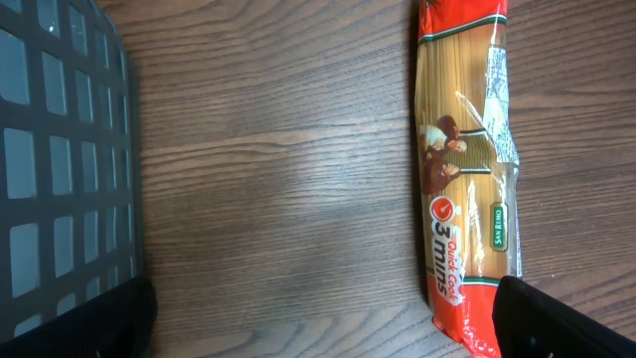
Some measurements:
Based on this wrist cam shot, is the pasta packet at 469,157 left of where the TCP is now? Return a boolean.
False
Still short of the pasta packet at 469,157 after the jaws advance 0.34m straight ahead? Return a boolean.
False
